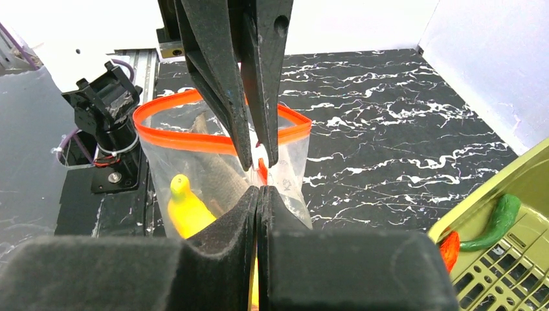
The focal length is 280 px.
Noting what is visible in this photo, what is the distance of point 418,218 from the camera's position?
452 millimetres

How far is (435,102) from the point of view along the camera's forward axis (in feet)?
2.148

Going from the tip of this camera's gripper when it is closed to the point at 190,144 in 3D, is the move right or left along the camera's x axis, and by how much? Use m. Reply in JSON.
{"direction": "left", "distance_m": 0.048}

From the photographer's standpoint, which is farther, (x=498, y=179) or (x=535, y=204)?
(x=535, y=204)

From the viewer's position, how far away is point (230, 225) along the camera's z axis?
0.288 feet

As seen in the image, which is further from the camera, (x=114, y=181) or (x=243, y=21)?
(x=114, y=181)

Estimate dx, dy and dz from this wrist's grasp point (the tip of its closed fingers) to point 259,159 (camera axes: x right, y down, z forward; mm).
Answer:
(-1, -16, 19)

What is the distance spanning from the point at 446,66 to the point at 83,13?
34.78 inches

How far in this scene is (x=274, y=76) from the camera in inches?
5.94

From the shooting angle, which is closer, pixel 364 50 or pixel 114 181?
pixel 114 181

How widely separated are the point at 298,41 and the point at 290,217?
71.7cm

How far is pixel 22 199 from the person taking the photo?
0.420m

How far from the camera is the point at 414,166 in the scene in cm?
52.2

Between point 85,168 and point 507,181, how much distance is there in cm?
63.0

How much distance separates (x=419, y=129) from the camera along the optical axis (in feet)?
1.927

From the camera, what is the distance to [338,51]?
76.1 centimetres

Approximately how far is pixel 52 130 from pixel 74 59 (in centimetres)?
23.1

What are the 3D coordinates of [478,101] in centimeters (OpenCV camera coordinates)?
(48.0, -13.4, 65.6)

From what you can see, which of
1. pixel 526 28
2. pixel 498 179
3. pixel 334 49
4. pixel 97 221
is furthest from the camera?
pixel 334 49

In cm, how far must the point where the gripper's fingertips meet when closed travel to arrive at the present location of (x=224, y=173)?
4.6

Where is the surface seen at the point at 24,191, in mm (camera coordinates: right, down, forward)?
(-387, 51, 429)

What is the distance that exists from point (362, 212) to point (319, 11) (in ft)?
1.679

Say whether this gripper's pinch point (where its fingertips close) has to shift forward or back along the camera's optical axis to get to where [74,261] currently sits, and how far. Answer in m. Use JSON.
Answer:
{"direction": "back", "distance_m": 0.118}

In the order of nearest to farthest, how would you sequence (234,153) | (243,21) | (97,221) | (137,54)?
1. (243,21)
2. (234,153)
3. (97,221)
4. (137,54)

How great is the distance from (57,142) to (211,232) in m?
0.553

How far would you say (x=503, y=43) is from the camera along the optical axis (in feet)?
1.951

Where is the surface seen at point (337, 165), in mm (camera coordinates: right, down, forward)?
(113, 13, 509)
